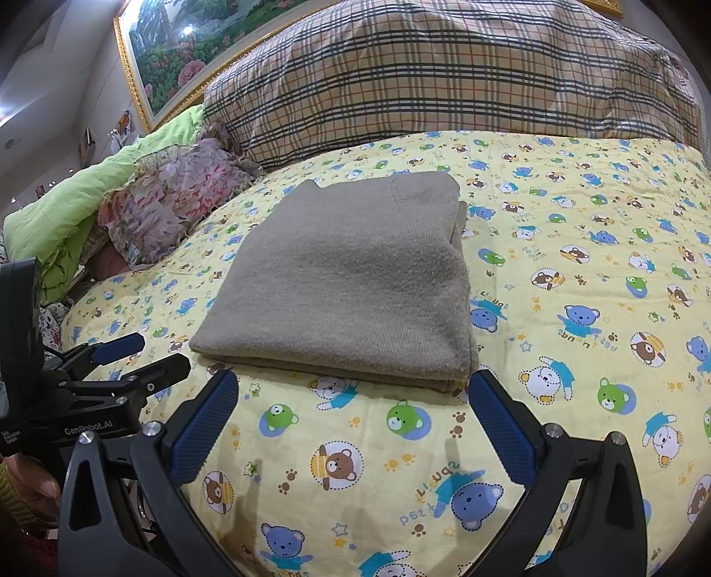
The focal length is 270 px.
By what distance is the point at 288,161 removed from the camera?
653mm

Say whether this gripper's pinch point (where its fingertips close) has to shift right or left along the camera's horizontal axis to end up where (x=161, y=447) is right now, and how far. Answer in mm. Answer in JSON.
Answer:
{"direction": "left", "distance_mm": 58}

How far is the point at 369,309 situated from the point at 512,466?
0.440ft

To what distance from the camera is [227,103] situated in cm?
57.4

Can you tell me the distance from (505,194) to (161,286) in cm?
58.4

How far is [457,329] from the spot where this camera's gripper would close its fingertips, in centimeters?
6.4

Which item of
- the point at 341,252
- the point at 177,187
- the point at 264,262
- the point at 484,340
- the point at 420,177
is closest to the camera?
the point at 484,340

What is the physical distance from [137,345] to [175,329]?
0.311 ft

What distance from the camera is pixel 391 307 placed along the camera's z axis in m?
0.18

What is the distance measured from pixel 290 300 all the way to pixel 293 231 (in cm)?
7.4

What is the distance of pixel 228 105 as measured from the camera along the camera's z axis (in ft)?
1.89

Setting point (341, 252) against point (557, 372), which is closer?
point (557, 372)

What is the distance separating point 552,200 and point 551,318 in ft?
0.71

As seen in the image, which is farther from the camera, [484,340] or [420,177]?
[420,177]

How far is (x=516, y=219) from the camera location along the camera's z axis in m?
0.28

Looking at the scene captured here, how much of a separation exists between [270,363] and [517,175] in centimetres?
42.7

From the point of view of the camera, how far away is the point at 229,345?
19.9 centimetres

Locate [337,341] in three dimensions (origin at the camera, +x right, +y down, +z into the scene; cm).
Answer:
(-0.9, 3.0, 16.8)

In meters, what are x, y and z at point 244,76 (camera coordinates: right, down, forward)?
(-0.288, -0.575, 0.512)

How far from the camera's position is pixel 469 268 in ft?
0.79

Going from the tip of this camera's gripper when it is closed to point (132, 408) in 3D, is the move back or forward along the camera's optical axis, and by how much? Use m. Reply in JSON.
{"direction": "back", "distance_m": 0.032}

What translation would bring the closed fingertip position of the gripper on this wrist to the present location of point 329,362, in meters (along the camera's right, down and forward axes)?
(-0.016, 0.007, 0.037)

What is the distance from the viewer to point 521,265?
221 millimetres

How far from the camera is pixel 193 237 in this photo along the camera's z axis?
548 mm

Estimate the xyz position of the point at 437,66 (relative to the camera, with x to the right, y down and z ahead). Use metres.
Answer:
(0.167, -0.446, 0.382)

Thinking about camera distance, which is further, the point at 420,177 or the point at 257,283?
the point at 420,177

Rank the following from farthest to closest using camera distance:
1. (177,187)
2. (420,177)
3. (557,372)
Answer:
(177,187) → (420,177) → (557,372)
